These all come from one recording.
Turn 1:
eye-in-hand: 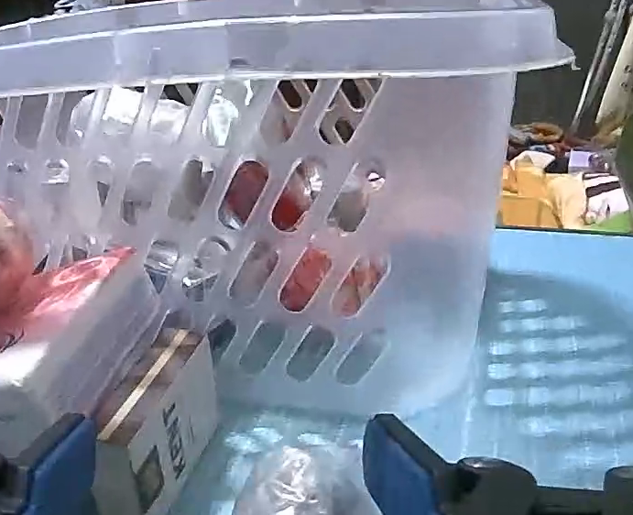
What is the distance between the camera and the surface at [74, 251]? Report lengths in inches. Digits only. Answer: 9
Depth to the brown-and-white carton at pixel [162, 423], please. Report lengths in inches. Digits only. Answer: 7
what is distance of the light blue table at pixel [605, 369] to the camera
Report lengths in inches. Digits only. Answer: 10
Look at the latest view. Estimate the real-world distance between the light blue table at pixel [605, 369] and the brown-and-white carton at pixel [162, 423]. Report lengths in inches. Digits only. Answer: 6
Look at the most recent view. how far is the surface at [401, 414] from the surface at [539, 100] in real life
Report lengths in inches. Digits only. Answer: 97
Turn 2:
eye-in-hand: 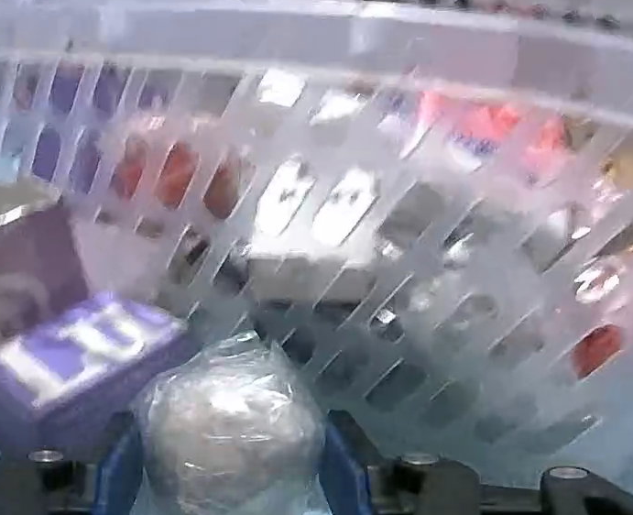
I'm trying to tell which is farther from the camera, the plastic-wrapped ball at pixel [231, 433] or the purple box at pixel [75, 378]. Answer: purple box
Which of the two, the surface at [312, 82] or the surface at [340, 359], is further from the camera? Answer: surface at [340, 359]
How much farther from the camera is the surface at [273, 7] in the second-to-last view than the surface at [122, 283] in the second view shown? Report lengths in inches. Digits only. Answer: 5
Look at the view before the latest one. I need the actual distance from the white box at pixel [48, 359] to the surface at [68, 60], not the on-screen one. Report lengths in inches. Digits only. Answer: 3
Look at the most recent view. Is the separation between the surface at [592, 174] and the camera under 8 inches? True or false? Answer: True.
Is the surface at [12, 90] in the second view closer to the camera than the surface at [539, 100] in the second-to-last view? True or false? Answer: True.
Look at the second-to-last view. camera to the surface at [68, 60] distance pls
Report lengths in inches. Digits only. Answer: 7
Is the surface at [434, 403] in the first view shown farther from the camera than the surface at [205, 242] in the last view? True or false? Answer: True.
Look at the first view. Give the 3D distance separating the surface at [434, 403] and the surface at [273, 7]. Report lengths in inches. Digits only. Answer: 9
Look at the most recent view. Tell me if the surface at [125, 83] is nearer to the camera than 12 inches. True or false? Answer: True.
